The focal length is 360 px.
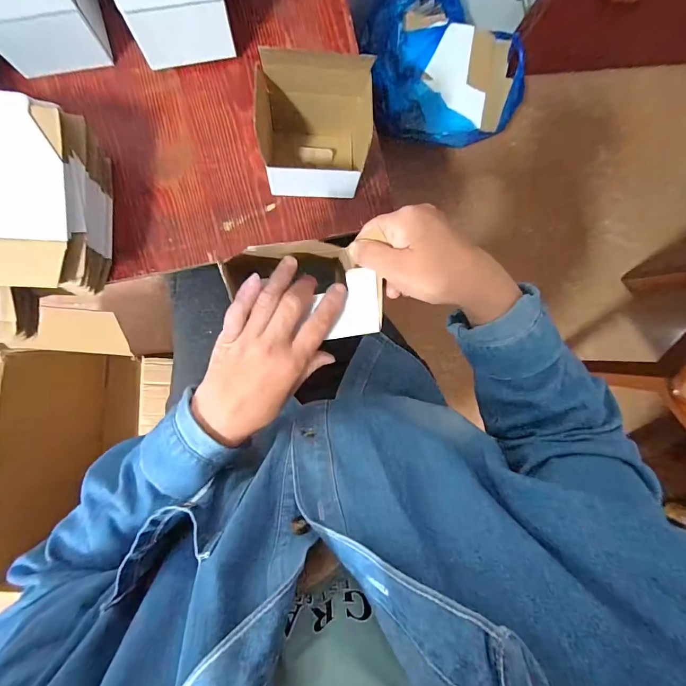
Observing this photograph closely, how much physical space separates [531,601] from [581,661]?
0.026m

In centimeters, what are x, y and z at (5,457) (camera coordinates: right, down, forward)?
(-62.8, 21.3, 66.1)

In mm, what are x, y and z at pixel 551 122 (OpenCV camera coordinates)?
(698, -739, 1191)

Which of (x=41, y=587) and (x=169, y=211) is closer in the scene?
(x=41, y=587)

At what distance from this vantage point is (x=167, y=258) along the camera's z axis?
1.614ft

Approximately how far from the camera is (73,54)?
0.463m

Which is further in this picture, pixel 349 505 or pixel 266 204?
pixel 266 204

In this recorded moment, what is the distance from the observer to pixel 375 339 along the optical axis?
1.735 ft

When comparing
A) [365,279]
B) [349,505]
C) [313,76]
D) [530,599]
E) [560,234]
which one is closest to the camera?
[530,599]

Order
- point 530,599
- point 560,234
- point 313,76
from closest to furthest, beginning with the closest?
point 530,599 < point 313,76 < point 560,234

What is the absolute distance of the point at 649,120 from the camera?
43.41 inches

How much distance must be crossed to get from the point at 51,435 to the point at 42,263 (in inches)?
20.99

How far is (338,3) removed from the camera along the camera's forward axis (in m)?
0.516

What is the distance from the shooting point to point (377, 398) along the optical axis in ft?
1.320

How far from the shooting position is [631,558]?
179 mm

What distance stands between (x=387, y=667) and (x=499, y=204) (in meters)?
1.218

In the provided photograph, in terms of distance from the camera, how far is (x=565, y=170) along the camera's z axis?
1234 mm

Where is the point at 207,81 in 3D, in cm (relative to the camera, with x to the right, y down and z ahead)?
(-19.0, -36.6, 49.8)

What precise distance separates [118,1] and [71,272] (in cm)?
30.7

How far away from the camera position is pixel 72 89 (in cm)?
47.9

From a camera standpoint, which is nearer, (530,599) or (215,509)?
(530,599)

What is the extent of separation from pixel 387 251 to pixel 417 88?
0.742 meters

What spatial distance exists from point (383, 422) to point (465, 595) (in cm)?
16.2
